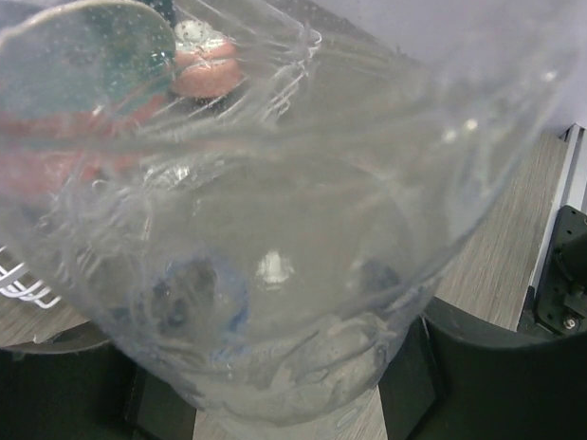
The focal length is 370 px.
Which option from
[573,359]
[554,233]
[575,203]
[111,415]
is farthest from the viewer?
[575,203]

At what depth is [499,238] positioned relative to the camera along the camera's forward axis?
46.8 cm

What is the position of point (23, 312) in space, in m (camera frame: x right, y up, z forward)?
(-0.237, -0.081, 0.326)

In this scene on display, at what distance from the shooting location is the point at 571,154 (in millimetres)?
587

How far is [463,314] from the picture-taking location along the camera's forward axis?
88mm

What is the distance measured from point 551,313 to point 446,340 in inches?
17.39

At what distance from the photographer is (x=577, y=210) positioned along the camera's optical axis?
50.9 centimetres

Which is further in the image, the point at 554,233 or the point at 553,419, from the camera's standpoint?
the point at 554,233

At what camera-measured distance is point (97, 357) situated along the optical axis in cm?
5.9

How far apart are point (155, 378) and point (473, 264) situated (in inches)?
17.06

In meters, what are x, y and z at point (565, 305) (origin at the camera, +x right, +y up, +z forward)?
(0.314, -0.099, 0.422)

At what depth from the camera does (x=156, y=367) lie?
8.5 centimetres

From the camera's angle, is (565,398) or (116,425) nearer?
(565,398)

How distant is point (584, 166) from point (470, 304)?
358mm

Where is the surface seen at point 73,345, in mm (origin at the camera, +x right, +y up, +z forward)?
(-38, -21, 63)

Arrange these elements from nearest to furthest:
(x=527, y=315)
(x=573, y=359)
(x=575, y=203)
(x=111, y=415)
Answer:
(x=573, y=359) < (x=111, y=415) < (x=527, y=315) < (x=575, y=203)

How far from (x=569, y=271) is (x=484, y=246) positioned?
10.0cm

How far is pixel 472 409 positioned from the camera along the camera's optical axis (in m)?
0.06

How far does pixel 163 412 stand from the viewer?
0.09 meters

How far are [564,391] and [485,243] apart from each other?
464 mm

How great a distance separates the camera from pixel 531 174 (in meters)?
0.54

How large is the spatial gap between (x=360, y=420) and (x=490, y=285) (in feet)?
0.73
